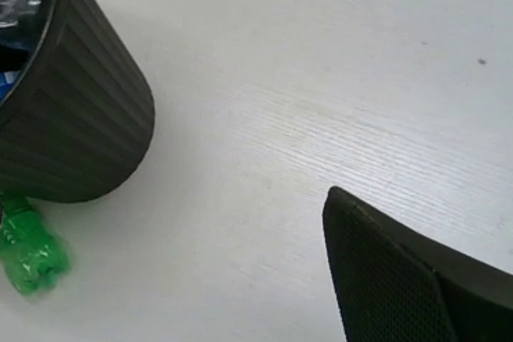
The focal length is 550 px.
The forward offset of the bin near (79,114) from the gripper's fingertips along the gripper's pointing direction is 19.9 centimetres.
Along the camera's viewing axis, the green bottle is 54.5 centimetres out.
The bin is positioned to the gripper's left.
